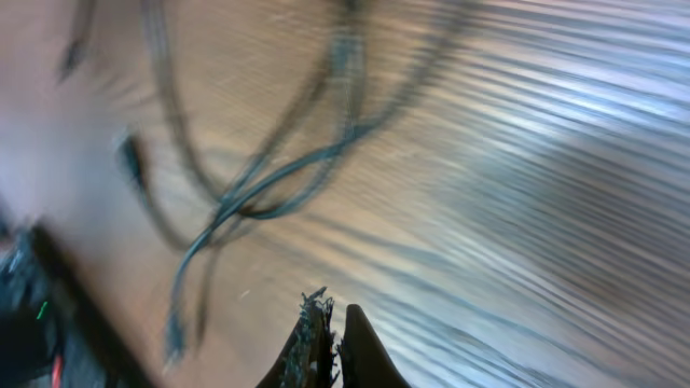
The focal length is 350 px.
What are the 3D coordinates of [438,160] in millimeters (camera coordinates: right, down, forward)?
(37, -12, 135)

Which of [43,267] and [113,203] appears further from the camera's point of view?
[43,267]

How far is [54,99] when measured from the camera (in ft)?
1.209

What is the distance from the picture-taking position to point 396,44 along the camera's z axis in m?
0.143

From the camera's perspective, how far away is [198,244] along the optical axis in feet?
0.747

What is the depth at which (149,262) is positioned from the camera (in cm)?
26.6

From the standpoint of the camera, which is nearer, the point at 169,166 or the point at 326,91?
the point at 326,91

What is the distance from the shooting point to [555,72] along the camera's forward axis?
11.2cm

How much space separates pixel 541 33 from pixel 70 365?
39.4 cm

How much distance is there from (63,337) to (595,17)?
41.0 cm

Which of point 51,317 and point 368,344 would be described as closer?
point 368,344

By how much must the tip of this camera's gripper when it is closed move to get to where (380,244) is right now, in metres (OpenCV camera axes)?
(0.017, -0.012, 0.057)

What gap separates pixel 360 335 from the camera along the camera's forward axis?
0.235 feet

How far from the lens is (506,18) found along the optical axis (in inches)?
4.70

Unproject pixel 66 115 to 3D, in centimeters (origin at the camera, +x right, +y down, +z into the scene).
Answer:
(-27.9, -7.7, 35.1)

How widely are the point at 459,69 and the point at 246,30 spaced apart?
12.4 cm

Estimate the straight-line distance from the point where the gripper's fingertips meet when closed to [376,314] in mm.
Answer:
64

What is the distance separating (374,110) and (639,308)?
0.368 feet

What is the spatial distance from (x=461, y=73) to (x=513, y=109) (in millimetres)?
23

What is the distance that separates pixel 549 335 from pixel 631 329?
22mm

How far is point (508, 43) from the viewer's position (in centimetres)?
11.9

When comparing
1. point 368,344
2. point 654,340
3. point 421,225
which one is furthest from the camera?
point 421,225

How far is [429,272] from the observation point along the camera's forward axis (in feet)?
0.456

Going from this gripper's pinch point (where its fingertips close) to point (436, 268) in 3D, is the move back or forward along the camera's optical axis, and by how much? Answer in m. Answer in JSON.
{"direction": "forward", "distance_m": 0.043}

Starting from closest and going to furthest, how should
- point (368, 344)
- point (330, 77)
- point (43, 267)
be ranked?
point (368, 344), point (330, 77), point (43, 267)

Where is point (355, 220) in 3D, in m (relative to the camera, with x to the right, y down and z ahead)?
(0.006, 0.013, 0.158)

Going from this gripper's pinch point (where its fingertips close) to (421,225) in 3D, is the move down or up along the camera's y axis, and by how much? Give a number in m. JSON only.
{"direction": "up", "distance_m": 0.021}
